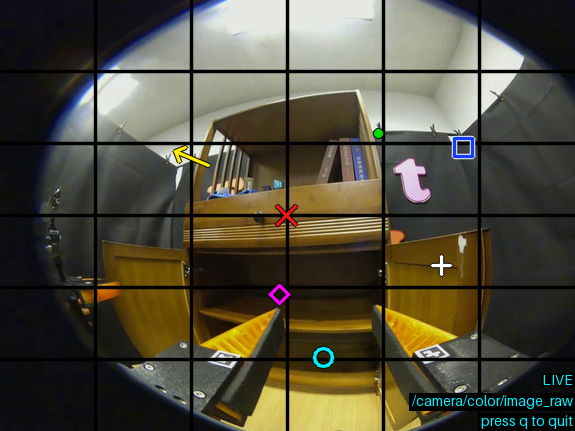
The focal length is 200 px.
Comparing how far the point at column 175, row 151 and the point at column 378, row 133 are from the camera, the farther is the point at column 175, row 151.
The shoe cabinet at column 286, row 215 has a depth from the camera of 44 cm.
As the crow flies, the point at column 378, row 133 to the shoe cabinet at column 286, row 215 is 103 cm.
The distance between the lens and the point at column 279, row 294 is 82 cm.
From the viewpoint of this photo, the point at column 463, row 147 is 80 cm away.
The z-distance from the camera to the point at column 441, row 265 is 14 cm.
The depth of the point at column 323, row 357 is 61 cm.
